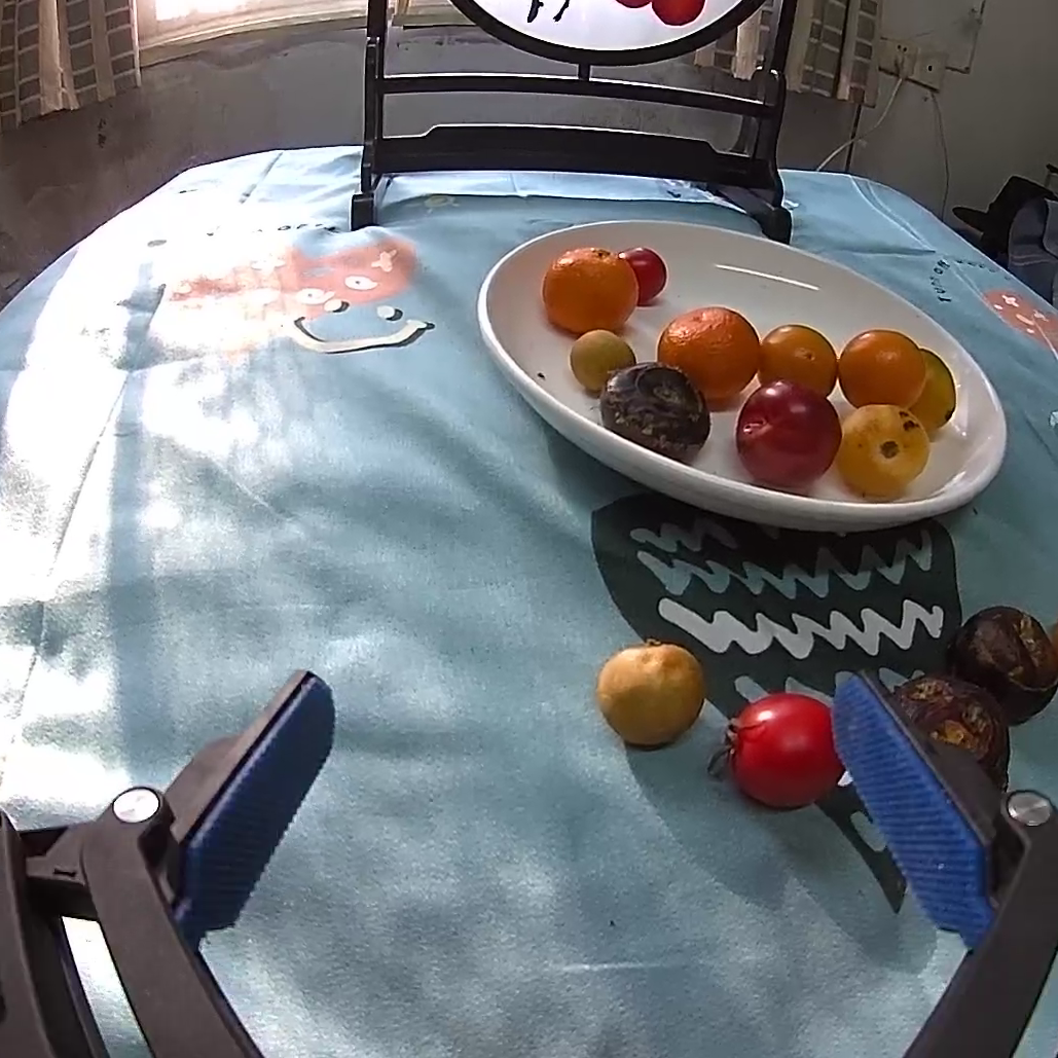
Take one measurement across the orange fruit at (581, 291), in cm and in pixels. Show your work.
Physical size: about 4.6 cm
Edges: (542, 297), (637, 284)
Apparent size = sqrt((637 - 542)^2 + (297 - 284)^2) = 96 px
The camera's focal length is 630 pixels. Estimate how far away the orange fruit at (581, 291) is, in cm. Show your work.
Distance = focal length * physical size / apparent size = 630 * 4.6 / 96 = 30.2 cm
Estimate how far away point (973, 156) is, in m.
1.099
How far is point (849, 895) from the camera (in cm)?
12.9
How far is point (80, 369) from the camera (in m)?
0.243
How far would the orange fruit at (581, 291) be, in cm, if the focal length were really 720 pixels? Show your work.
Distance = focal length * physical size / apparent size = 720 * 4.6 / 96 = 34.5 cm
